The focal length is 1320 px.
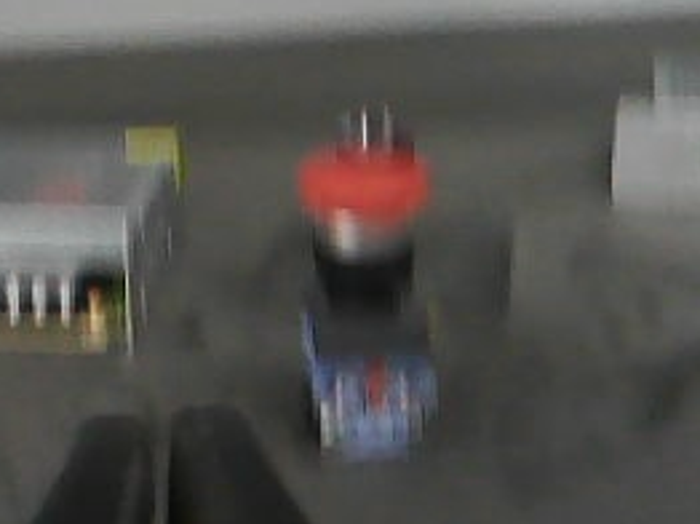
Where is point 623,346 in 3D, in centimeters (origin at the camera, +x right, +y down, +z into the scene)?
(9.0, 2.7, 46.4)

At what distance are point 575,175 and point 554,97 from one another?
0.152 metres

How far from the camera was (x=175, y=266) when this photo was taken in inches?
20.79

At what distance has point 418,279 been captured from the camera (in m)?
0.519

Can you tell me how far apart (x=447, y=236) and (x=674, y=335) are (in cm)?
12.0

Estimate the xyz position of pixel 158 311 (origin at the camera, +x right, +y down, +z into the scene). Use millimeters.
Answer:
(-70, 19, 486)

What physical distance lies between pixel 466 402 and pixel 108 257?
0.131 meters

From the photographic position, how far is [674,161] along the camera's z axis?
1.953 ft

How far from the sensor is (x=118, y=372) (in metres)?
0.437

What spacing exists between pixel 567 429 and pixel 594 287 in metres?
0.115

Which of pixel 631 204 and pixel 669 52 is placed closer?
pixel 631 204

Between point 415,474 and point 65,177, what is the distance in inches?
8.03

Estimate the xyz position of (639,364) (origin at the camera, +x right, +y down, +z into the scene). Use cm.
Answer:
(9.2, 3.3, 45.0)

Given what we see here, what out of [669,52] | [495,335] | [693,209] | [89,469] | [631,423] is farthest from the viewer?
[669,52]

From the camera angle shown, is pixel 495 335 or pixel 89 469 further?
pixel 495 335

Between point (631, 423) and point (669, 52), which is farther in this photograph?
point (669, 52)

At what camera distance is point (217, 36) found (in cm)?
97.1

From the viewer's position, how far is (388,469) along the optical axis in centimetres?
38.5

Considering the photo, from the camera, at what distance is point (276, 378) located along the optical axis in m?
0.438

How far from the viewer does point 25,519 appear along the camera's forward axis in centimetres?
35.4

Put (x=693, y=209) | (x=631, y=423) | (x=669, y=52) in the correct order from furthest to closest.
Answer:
(x=669, y=52) > (x=693, y=209) > (x=631, y=423)

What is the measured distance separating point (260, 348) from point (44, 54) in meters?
0.525

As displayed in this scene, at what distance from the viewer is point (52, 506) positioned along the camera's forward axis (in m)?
0.097
